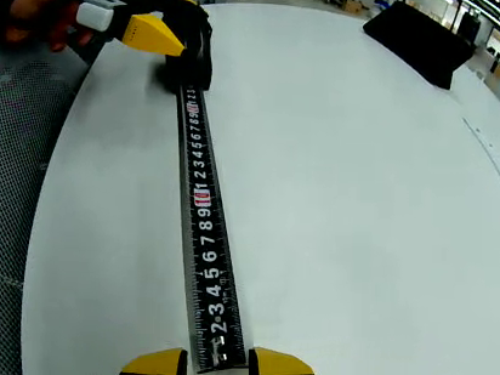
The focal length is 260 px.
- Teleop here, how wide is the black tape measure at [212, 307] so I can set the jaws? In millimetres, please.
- ~25 millimetres.
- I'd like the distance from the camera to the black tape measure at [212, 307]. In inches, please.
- ~5.2 inches.
